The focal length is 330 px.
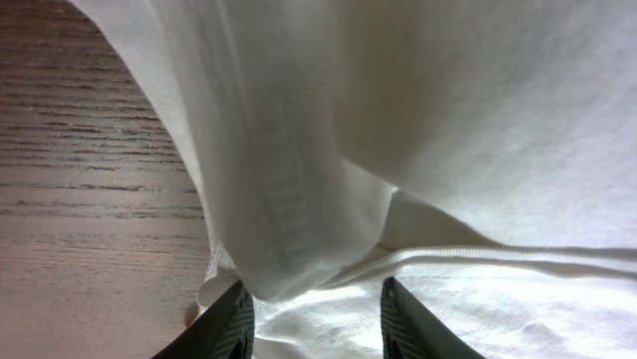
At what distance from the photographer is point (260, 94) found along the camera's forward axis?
75mm

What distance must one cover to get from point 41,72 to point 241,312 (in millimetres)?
74

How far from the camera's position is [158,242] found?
11.1 centimetres

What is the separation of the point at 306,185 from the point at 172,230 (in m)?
0.051

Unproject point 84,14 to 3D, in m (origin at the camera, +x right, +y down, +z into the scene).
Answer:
(-0.049, -0.034, 0.068)

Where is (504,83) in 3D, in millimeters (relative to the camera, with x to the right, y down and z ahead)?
(41, -21, 70)

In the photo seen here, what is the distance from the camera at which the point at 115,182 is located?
0.312ft

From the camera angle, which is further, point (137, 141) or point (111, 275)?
point (111, 275)

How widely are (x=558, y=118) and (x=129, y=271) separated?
14.3 centimetres

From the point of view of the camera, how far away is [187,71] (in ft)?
0.241

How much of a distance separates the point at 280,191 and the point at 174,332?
4.20 inches

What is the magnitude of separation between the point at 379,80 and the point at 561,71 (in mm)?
39

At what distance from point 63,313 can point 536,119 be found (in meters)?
0.190

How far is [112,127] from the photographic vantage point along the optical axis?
8.4 centimetres

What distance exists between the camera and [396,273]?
99mm

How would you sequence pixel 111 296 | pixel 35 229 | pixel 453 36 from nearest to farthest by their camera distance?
pixel 453 36 → pixel 35 229 → pixel 111 296

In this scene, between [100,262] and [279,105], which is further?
[100,262]

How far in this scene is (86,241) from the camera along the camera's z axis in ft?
0.367

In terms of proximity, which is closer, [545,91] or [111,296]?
[545,91]

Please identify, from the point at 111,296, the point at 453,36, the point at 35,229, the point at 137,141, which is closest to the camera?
the point at 453,36

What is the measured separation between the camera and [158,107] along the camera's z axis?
80mm

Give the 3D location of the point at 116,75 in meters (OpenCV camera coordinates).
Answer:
(-0.047, -0.024, 0.075)

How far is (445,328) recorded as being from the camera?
64 mm
